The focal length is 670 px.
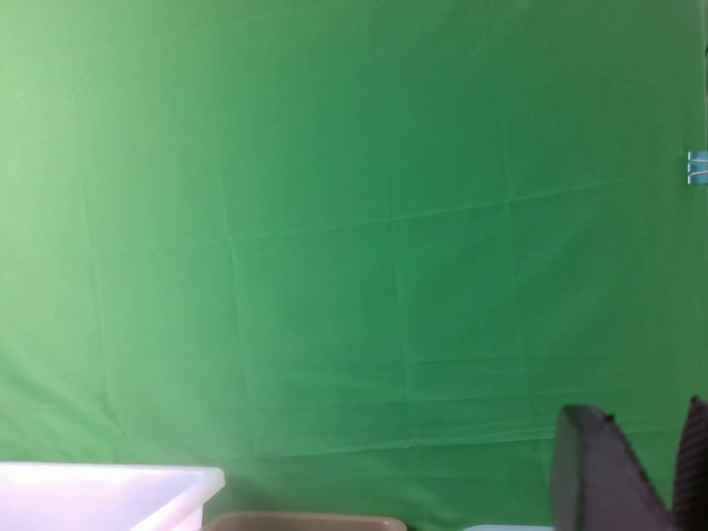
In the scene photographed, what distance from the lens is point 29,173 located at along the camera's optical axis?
0.856m

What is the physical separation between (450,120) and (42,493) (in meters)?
0.648

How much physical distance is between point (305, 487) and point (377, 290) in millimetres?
246

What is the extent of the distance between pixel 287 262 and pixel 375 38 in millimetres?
262

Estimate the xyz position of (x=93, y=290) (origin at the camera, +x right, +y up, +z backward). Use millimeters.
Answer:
(-316, -30, -841)

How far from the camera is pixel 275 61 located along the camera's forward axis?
75.5 cm

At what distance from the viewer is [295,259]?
2.504 feet

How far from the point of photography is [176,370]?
81.6 centimetres

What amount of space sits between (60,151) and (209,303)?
0.263 metres

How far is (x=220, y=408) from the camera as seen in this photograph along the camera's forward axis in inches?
31.57

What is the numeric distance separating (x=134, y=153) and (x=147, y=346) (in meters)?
0.230

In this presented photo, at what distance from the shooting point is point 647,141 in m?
0.649

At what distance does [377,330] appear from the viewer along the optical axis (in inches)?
29.18

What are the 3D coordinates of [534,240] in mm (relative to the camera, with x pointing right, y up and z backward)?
(188, 26, -687)

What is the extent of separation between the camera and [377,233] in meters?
0.734

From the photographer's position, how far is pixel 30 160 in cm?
85.4

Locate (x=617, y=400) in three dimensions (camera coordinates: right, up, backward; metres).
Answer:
(0.273, -0.140, -0.677)

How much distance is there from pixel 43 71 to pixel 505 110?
0.555 m
